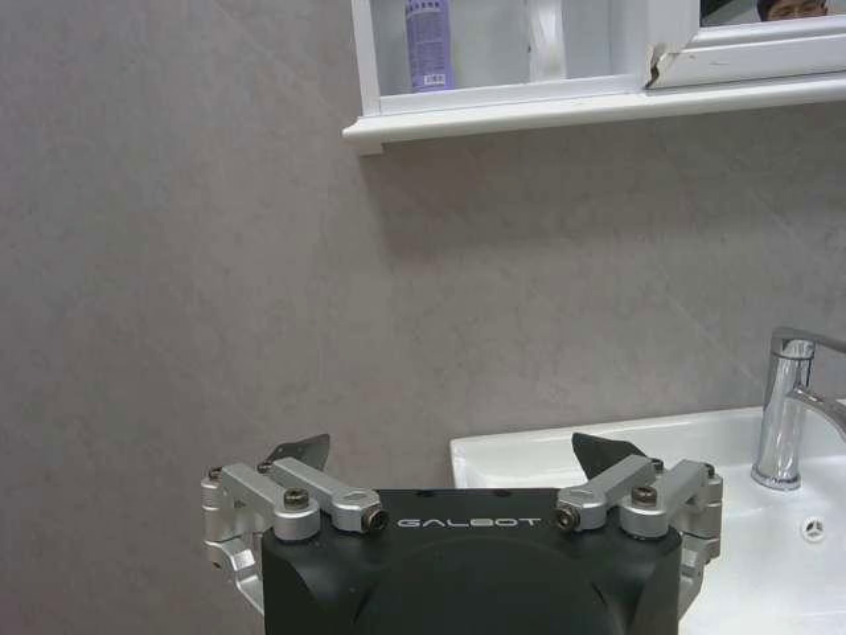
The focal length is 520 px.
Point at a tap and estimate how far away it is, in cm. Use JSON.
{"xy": [788, 397], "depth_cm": 59.3}
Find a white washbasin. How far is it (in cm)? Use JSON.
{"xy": [776, 582], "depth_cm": 58.4}
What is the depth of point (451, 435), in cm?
68.8
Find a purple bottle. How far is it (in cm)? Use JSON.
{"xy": [430, 23], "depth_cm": 51.1}
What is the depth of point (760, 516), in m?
0.589
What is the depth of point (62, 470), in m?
0.686
